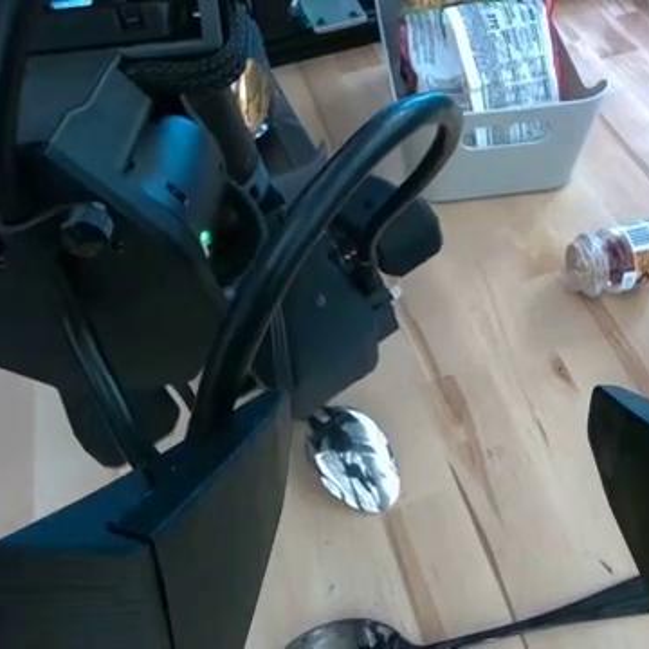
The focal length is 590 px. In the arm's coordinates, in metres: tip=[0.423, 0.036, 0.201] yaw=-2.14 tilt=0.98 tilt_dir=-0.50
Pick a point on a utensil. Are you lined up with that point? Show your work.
Utensil: pixel (350, 451)
Going straight down, the gripper lands at: (466, 610)
Offset right in the picture ≈ -0.054 m
Offset up in the picture ≈ 0.072 m
Picture right, in the arm's axes = (cos(yaw), sin(yaw)) = (cos(-2.14), sin(-2.14)) = (-0.539, -0.842)
Picture up, in the arm's axes = (-sin(yaw), cos(yaw)) = (0.842, -0.539)
Move = offset right × picture right + offset up × picture up = -0.054 × (-0.539, -0.842) + 0.072 × (0.842, -0.539) = (0.090, 0.007) m
Target = tip + move = (0.423, 0.036) + (0.090, 0.007) = (0.513, 0.043) m
Length of the move = √(0.090² + 0.007²) = 0.090 m
Lined up (within 0.02 m)? 0.090 ≥ 0.02, so no
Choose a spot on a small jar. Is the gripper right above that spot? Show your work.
Small jar: pixel (619, 258)
Going straight down, the gripper lands at: (466, 610)
Offset right in the picture ≈ 0.103 m
Offset up in the picture ≈ 0.184 m
Picture right, in the arm's axes = (cos(yaw), sin(yaw)) = (cos(-2.14), sin(-2.14)) = (-0.539, -0.842)
Picture up, in the arm's axes = (-sin(yaw), cos(yaw)) = (0.842, -0.539)
Move = offset right × picture right + offset up × picture up = 0.103 × (-0.539, -0.842) + 0.184 × (0.842, -0.539) = (0.099, -0.186) m
Target = tip + move = (0.423, 0.036) + (0.099, -0.186) = (0.522, -0.150) m
Length of the move = √(0.099² + (-0.186)²) = 0.211 m
Lined up (within 0.02 m)? 0.211 ≥ 0.02, so no
